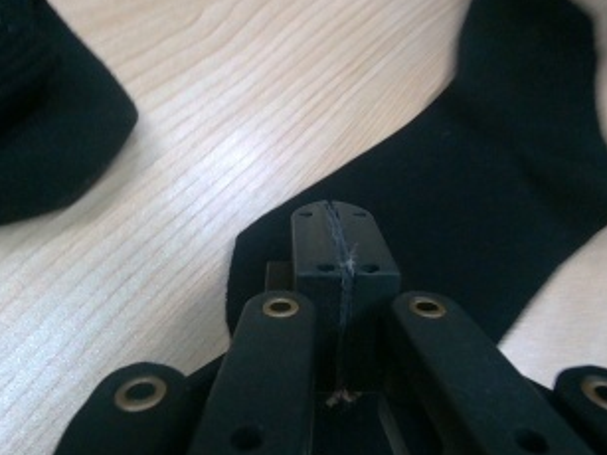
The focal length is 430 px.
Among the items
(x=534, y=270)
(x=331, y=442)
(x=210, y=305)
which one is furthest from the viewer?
(x=534, y=270)

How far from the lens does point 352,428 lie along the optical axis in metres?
0.101

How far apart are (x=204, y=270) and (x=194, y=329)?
1.9 centimetres

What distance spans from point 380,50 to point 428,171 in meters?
0.072

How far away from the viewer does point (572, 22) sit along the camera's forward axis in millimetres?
233

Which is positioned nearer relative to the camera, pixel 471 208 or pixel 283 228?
pixel 283 228

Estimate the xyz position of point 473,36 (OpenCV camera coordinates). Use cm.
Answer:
(8.7, -9.8, 22.2)

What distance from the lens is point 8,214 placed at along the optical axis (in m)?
0.125

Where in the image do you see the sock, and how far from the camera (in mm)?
(483, 206), 168 mm

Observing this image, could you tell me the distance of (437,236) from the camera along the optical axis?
0.158 metres

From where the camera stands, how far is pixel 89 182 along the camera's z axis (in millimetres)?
141

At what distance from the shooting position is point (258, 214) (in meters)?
0.148

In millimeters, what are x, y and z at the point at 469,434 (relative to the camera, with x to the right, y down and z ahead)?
(19, 24, 50)

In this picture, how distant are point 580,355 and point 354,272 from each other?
0.110 metres

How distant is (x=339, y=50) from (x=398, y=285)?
5.98 inches

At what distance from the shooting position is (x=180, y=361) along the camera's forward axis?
0.120 meters

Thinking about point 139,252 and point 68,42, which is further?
point 68,42

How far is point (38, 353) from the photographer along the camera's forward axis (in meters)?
0.114
